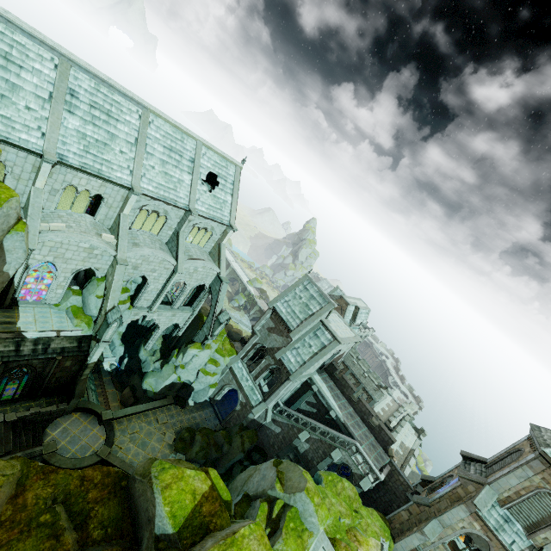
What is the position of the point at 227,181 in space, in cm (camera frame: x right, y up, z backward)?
(-566, 1117, -3266)

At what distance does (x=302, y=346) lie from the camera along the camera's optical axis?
32.1m

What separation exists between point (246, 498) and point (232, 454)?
13.7 metres

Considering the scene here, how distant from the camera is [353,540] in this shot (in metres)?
20.2

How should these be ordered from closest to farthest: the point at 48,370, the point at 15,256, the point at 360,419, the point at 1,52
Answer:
the point at 15,256 → the point at 1,52 → the point at 48,370 → the point at 360,419

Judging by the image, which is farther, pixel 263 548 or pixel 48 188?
pixel 48 188

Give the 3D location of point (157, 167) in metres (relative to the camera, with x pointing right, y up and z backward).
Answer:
(-10.98, 10.10, -25.75)

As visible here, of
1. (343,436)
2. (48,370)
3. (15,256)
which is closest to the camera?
(15,256)

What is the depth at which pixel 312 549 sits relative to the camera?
1758 cm

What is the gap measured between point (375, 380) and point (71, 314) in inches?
1954

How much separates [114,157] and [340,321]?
30.0 metres

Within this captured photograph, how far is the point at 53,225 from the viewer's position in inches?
797

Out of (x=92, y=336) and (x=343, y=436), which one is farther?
(x=343, y=436)

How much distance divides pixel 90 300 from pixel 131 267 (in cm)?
425

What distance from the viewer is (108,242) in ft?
76.5

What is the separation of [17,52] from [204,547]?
2899cm

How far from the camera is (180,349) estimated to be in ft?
110

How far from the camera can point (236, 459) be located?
30.5 meters

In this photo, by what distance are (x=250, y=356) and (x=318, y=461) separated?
15.1 metres

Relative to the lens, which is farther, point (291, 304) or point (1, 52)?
point (291, 304)

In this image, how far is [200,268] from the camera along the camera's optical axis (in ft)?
101

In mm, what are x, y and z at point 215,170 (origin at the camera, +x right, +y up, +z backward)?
(-6767, 11830, -31156)

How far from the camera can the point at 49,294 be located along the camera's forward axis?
22.8m
